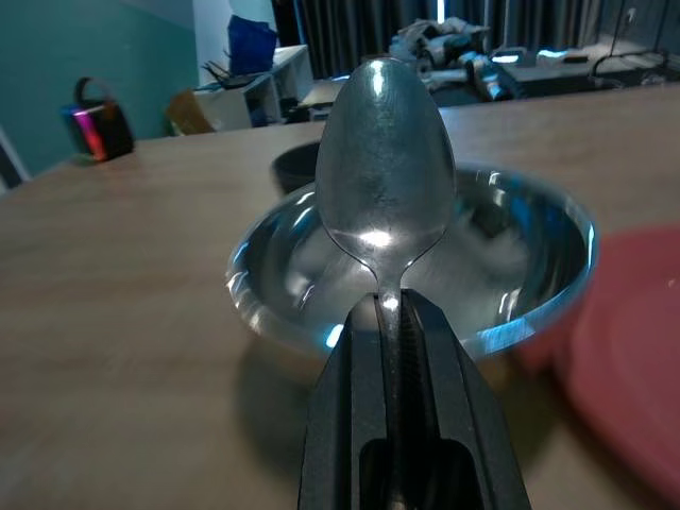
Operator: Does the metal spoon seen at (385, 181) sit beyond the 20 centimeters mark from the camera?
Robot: No.
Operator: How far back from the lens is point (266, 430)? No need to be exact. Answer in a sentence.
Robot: Its depth is about 19 centimeters.
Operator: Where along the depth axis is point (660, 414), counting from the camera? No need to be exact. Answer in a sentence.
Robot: I'd say 16 centimeters.
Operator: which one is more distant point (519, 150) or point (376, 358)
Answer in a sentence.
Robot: That would be point (519, 150).
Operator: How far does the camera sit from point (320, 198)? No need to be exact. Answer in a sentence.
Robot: It's 14 centimeters away.
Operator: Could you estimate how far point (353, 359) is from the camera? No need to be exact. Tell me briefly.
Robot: Approximately 8 centimeters.
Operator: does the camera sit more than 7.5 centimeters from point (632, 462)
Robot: Yes.
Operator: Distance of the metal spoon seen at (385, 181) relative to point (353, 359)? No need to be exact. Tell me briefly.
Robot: Best guess: 6 centimeters.
